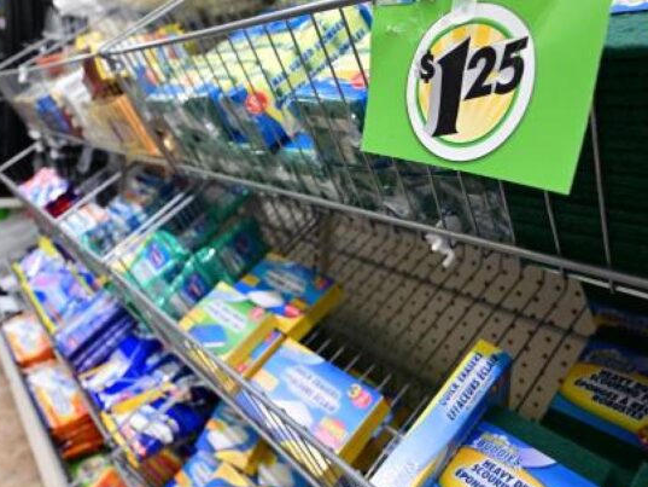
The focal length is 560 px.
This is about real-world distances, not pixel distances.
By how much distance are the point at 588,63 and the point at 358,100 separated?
0.27 m

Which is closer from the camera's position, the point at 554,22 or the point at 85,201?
the point at 554,22

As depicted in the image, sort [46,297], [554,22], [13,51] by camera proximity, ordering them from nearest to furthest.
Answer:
[554,22] < [46,297] < [13,51]

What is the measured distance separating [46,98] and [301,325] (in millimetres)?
1270

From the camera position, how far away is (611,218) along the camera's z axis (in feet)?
1.64

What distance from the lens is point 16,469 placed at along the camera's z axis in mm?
2003

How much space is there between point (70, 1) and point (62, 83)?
0.35 meters

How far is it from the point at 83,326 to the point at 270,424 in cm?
102

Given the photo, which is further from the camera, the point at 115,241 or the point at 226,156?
the point at 115,241

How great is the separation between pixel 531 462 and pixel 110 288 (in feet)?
4.09

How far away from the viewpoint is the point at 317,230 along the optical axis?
1.48m

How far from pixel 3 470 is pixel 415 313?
1727 millimetres

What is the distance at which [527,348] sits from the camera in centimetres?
109

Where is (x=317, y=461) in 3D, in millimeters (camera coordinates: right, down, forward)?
(-11, 306, 787)

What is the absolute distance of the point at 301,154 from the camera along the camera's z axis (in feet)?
2.54

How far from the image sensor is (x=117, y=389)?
1.43 meters

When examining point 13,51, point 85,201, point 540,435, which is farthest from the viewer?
point 13,51

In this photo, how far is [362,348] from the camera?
1.27 m

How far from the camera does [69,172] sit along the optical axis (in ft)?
8.41

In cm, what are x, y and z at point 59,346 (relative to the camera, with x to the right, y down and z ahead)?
(-82, 32, 166)

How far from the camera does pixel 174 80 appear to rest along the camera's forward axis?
3.32 ft

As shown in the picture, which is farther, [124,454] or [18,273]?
[18,273]

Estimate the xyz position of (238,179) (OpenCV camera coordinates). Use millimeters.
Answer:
(-153, -112, 969)
